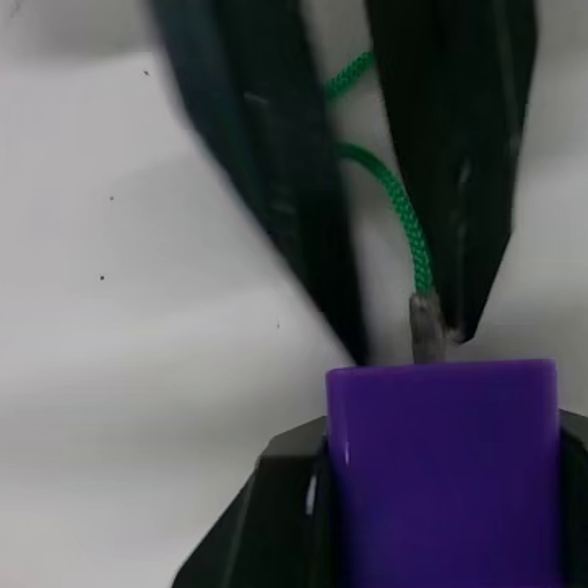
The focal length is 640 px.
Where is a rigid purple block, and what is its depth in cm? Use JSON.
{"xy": [444, 447], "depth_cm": 7.7}
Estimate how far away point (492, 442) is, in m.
0.077
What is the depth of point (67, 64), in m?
0.113
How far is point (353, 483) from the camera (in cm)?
7.9
